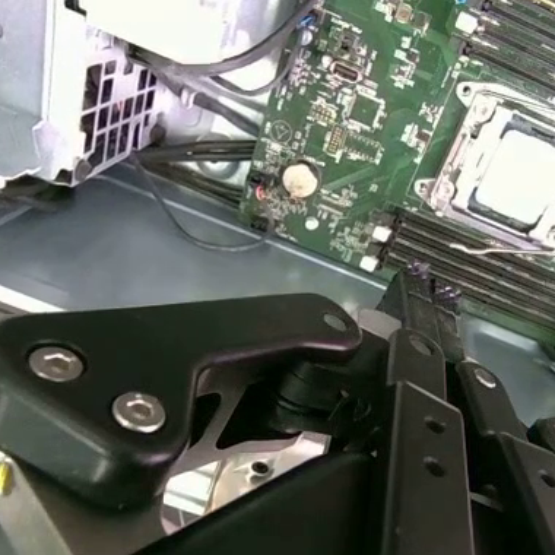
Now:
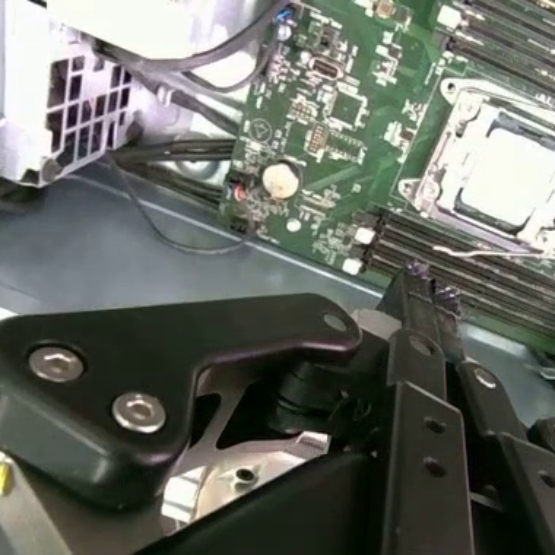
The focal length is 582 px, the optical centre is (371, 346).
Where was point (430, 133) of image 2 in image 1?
[445, 134]
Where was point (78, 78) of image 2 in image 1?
[109, 81]
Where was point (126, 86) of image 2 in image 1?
[151, 89]
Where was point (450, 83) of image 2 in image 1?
[466, 87]
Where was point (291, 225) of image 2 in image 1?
[309, 224]
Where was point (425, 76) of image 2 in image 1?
[442, 80]
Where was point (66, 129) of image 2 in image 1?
[97, 130]
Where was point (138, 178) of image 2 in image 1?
[160, 178]
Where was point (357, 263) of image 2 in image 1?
[373, 261]
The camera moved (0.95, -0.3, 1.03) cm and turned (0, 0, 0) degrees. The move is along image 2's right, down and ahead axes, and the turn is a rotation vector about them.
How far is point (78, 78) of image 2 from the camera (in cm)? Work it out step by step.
Same point in image 1: (109, 81)
Lens distortion: small
Without the rotation = (109, 81) rotated by (0, 0, 0) degrees = (109, 81)
Disparity in x = 109 - 78 = 31 px
Pixels from centre = 109 - 371 = -262 px
Depth = (focal length × move right - pixels from centre × move ahead) / disparity = (582 × 0.95 - (-262) × 1.03) / 31 = (552.9 - (-269.86)) / 31 = 822.76 / 31 = 26.5 cm
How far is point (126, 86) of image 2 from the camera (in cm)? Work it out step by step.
Same point in image 1: (151, 89)
Lens distortion: small
Without the rotation = (151, 89) rotated by (0, 0, 0) degrees = (151, 89)
Disparity in x = 151 - 126 = 25 px
Pixels from centre = 151 - 371 = -220 px
Depth = (focal length × move right - pixels from centre × move ahead) / disparity = (582 × 0.95 - (-220) × 1.03) / 25 = (552.9 - (-226.6)) / 25 = 779.5 / 25 = 31.2 cm
